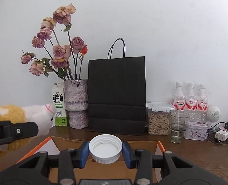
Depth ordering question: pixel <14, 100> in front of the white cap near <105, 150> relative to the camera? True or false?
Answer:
False
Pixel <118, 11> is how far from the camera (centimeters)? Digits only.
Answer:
61
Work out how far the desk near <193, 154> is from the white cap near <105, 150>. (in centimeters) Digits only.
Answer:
38
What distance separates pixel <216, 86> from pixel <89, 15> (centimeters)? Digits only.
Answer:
78
